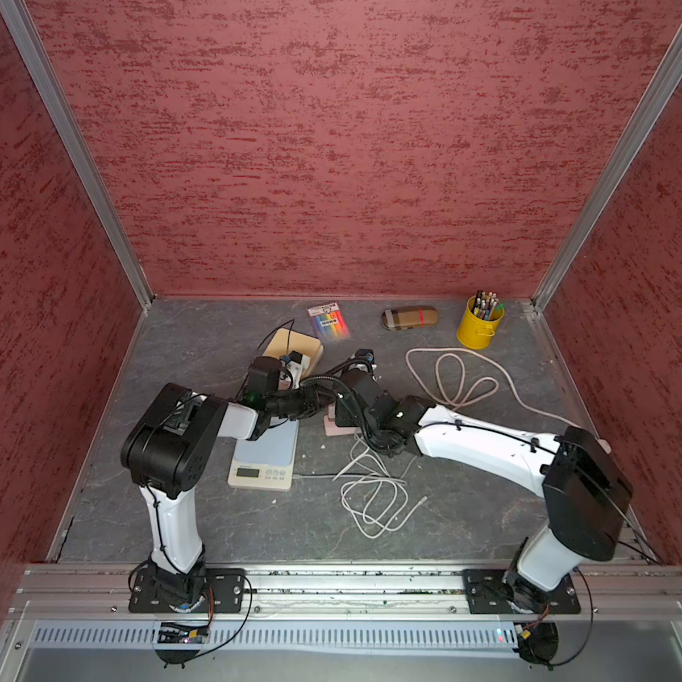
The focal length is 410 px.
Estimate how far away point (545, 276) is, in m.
1.198
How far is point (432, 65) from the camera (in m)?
0.781
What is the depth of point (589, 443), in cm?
47.6
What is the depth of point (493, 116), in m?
0.857
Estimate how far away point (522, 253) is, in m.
1.136
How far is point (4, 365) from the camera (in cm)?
71.8
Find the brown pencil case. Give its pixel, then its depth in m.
(408, 317), 1.158 m
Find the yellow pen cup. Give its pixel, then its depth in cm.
(473, 332), 107.0 cm
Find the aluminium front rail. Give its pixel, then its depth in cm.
(271, 590), 76.7 cm
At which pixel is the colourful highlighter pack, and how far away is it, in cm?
(328, 324), 115.6 cm
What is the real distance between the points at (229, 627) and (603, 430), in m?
0.931
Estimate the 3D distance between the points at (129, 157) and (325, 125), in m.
0.450
